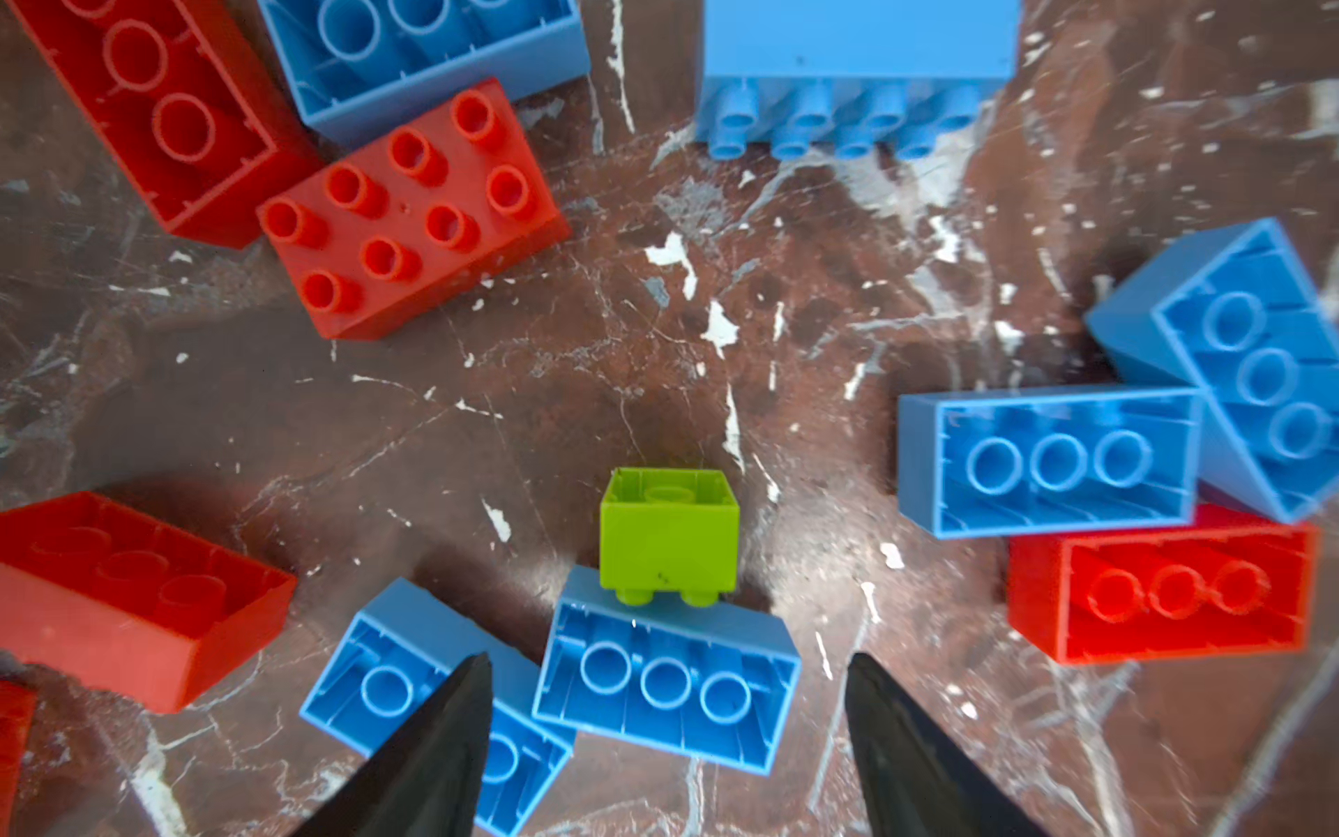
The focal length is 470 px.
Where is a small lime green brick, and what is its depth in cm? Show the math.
Position in the image: (668, 536)
Endpoints: (600, 535), (739, 538)
Size in pixels = sqrt((739 - 600)**2 + (538 - 535)**2) = 139 px
Physical size ~ 3.2 cm
Distance from the camera = focal length * physical size / size in pixels = 470 * 3.2 / 139 = 10.8 cm
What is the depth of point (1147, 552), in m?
0.12
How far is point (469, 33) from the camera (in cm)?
10.8
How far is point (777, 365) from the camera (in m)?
0.13
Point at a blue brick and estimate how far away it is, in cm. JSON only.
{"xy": [696, 703], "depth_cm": 12.9}
